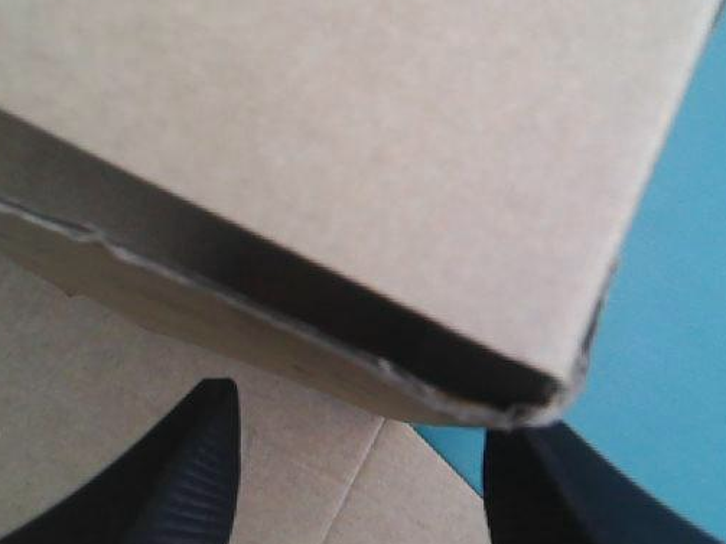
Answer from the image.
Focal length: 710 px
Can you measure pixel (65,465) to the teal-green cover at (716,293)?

Approximately 9.8 inches.

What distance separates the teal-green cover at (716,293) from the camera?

Approximately 10.9 inches.

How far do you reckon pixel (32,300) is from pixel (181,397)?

Approximately 2.5 inches.

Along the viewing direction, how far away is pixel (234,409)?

Approximately 4.6 inches.

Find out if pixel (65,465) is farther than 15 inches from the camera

No.

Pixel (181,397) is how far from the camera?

Approximately 10.1 inches.

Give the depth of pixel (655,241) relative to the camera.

Approximately 11.0 inches.

